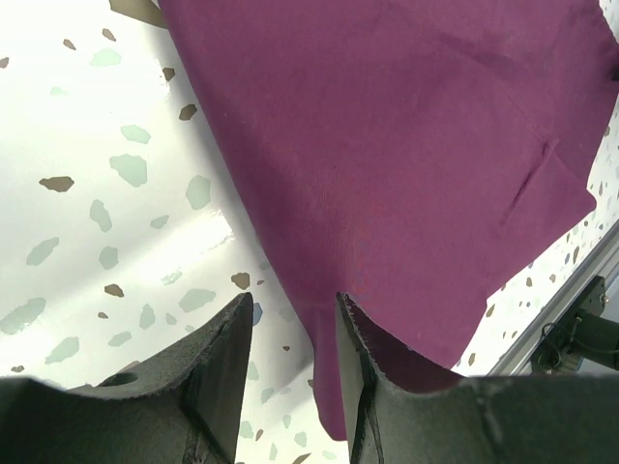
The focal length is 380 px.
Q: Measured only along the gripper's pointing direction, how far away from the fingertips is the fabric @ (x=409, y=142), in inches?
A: Around 4.3 inches to go.
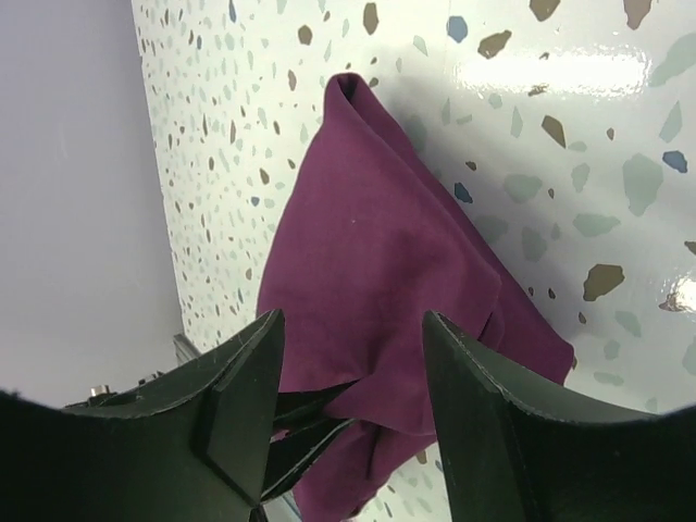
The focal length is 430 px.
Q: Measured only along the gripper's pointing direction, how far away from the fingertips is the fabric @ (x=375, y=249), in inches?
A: Around 2.9 inches to go.
